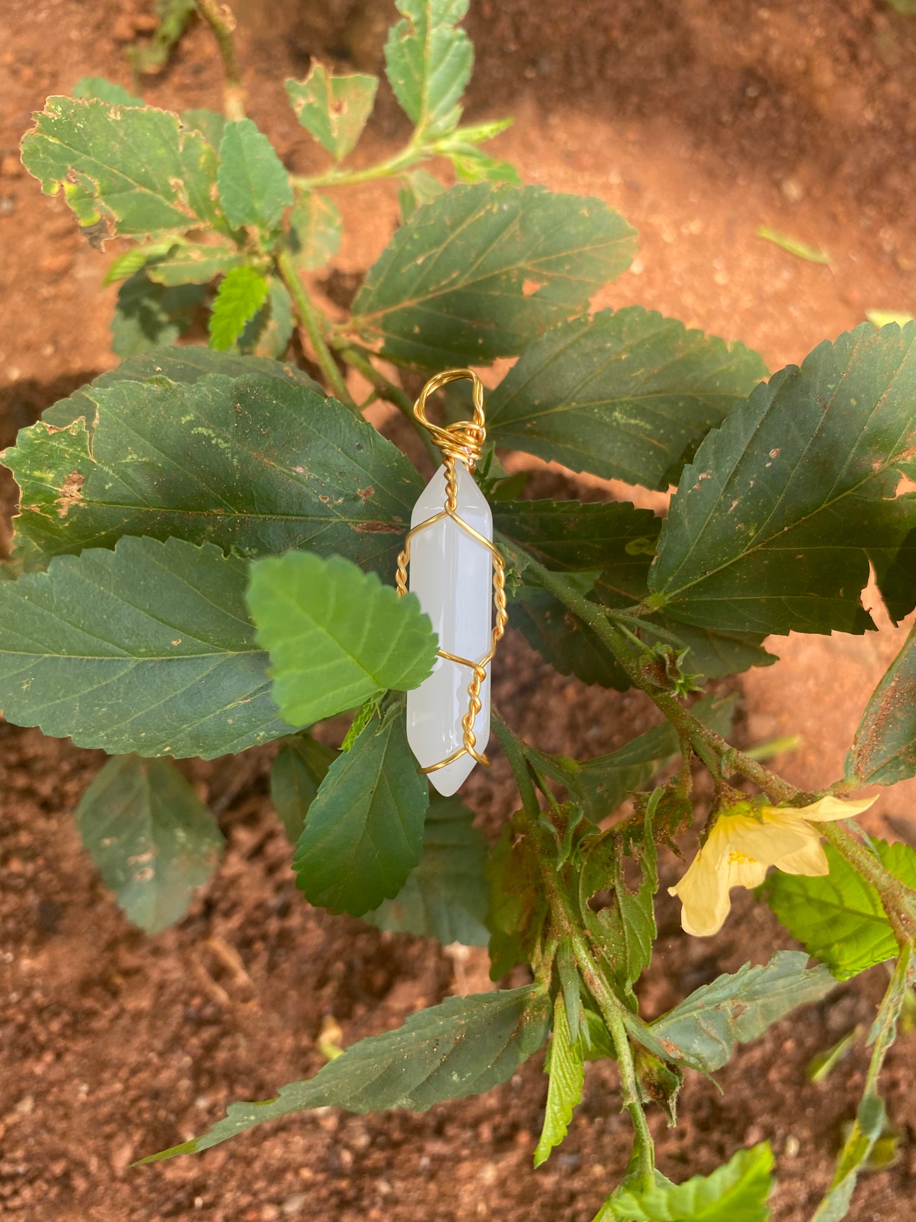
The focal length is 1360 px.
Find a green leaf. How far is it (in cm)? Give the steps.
Location: (411, 1062)
Edges: (147, 1161), (546, 1014)
Apparent size = √((546 − 147)² + (1161 − 1014)²) = 425 px
Physical size ≈ 4.6 cm
Depth = focal length × physical size ÷ apparent size = 1360 × 4.6 ÷ 425 = 14.7 cm
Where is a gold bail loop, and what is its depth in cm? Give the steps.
Location: (459, 430)
Edges: (444, 370), (470, 470)
Apparent size = √((470 − 444)² + (470 − 370)²) = 103 px
Physical size ≈ 1.2 cm
Depth = focal length × physical size ÷ apparent size = 1360 × 1.2 ÷ 103 = 15.8 cm
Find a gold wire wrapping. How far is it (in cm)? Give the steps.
Location: (468, 453)
Edges: (449, 369), (471, 758)
Apparent size = √((471 − 449)² + (758 − 369)²) = 390 px
Physical size ≈ 4.5 cm
Depth = focal length × physical size ÷ apparent size = 1360 × 4.5 ÷ 390 = 15.7 cm
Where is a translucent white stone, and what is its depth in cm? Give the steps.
Location: (453, 621)
Edges: (446, 794), (458, 462)
Apparent size = √((458 − 446)² + (794 − 462)²) = 332 px
Physical size ≈ 3.7 cm
Depth = focal length × physical size ÷ apparent size = 1360 × 3.7 ÷ 332 = 15.2 cm
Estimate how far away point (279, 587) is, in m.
0.114
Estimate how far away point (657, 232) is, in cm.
24.1
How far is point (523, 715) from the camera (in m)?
0.218
